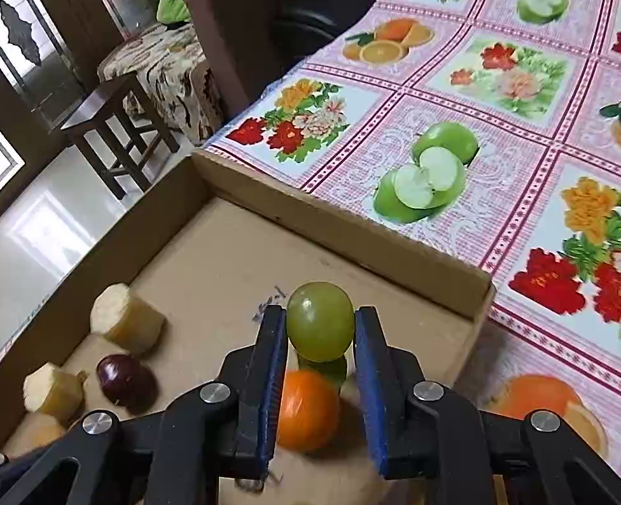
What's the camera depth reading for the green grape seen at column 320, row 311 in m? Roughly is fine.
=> 0.12 metres
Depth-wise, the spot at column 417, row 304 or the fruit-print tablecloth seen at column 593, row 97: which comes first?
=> the spot at column 417, row 304
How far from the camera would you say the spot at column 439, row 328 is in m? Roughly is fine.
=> 0.17 metres
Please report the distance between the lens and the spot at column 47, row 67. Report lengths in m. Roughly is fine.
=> 2.14 metres
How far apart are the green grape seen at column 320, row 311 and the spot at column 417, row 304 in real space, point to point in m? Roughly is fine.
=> 0.08 metres
